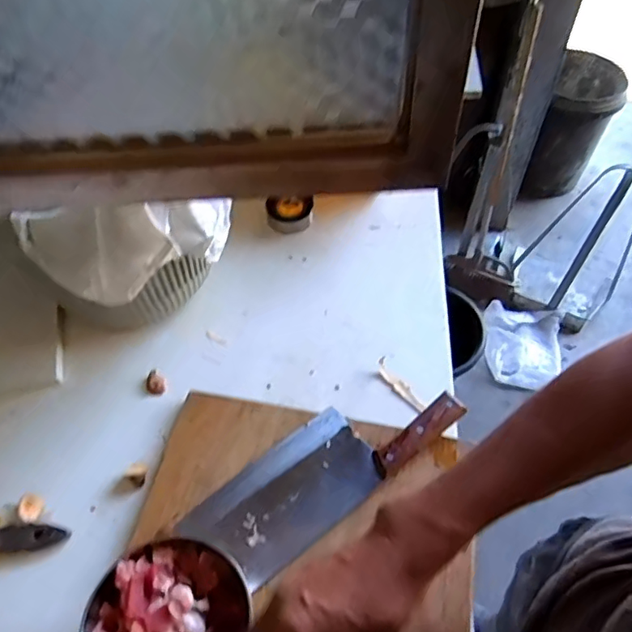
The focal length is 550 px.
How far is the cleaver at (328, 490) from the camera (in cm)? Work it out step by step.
Edge pixels: (235, 569), (445, 391)
Real span ≈ 28.8 cm
Span in pixels = √((445 − 235)² + (569 − 391)²) = 275 px
Depth = focal length × real span ÷ span in pixels = 550 × 28.8 ÷ 275 = 57.6 cm
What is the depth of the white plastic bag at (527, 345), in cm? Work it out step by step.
Edge pixels: (523, 311), (523, 389)
Real span ≈ 22.4 cm
Span in pixels = 389 − 311 = 78 px
Depth = focal length × real span ÷ span in pixels = 550 × 22.4 ÷ 78 = 157.9 cm
